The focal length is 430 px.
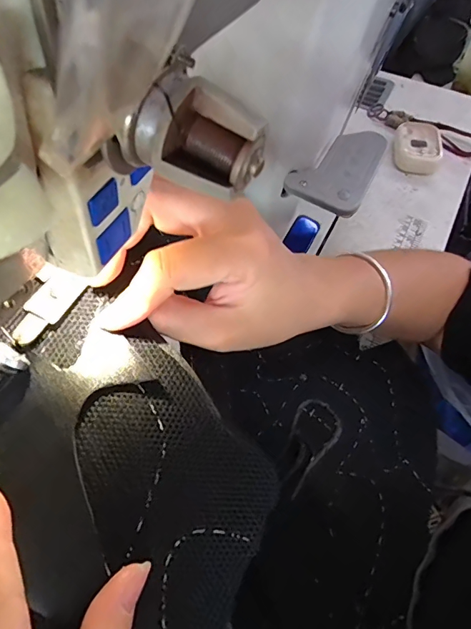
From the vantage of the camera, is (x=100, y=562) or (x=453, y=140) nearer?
(x=100, y=562)

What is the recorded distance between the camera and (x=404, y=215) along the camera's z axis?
1.559ft

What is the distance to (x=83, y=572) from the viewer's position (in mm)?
172

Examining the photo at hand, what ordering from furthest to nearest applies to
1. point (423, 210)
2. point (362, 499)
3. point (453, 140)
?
point (453, 140)
point (423, 210)
point (362, 499)

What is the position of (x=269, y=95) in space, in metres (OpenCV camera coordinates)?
(0.026, -0.167, 0.315)

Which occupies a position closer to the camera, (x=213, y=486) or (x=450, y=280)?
(x=213, y=486)

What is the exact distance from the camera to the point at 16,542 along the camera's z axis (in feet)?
0.54

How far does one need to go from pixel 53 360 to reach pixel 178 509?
3.21 inches

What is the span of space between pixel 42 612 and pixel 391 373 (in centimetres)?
27.2

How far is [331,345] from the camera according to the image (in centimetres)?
34.5

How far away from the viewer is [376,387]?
337mm

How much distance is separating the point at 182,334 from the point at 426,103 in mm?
565

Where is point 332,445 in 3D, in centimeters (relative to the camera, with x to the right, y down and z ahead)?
(6.9, 9.2, 31.1)

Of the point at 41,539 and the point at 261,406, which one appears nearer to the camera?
the point at 41,539

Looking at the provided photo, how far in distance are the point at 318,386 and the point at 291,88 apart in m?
0.22

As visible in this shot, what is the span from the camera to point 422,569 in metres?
0.28

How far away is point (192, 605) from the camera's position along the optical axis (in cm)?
18.0

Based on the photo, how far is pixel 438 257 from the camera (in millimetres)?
340

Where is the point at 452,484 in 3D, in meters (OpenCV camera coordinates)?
(0.169, 0.131, 0.341)

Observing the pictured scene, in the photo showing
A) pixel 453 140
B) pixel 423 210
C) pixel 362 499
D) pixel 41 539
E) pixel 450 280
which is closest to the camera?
pixel 41 539

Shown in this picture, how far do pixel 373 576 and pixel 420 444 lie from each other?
0.09 m

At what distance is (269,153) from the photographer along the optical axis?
0.36 metres

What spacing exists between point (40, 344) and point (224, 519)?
0.11 m
